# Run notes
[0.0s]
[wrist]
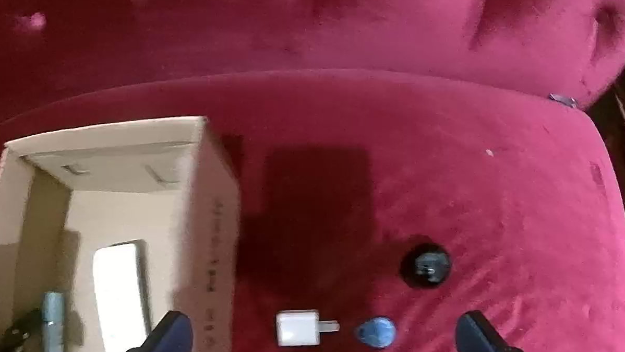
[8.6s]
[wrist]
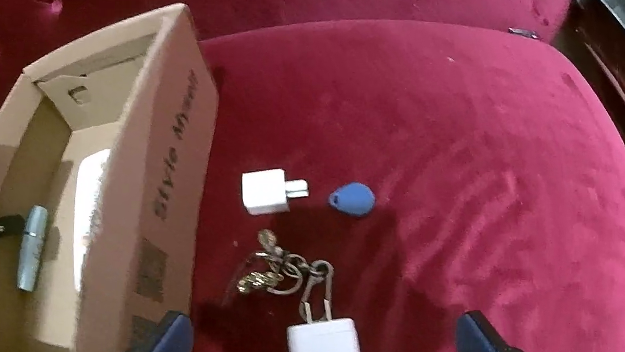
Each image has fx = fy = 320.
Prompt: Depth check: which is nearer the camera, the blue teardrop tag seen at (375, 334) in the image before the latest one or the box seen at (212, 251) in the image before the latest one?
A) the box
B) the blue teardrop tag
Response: A) the box

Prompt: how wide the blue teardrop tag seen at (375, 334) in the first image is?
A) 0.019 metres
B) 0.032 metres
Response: B) 0.032 metres

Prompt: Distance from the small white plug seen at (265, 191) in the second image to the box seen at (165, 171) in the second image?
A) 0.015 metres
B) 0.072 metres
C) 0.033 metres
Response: B) 0.072 metres

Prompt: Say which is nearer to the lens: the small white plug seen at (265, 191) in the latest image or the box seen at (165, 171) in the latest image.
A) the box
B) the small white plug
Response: A) the box

